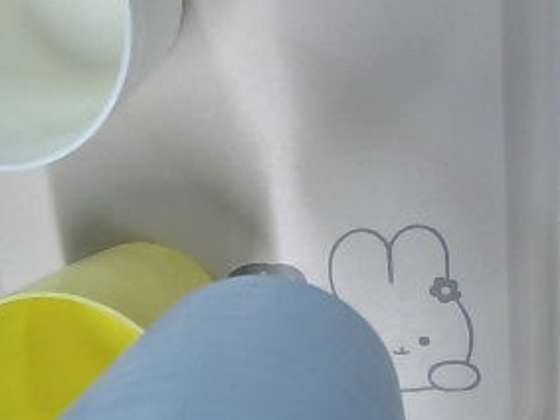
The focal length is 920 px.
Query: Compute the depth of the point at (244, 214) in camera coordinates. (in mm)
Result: 321
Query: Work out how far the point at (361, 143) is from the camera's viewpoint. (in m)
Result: 0.307
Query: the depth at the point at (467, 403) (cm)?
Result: 32.7
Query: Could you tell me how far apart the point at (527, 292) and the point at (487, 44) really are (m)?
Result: 0.086
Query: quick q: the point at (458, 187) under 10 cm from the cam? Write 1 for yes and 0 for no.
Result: 0
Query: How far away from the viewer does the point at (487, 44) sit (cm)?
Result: 29.1
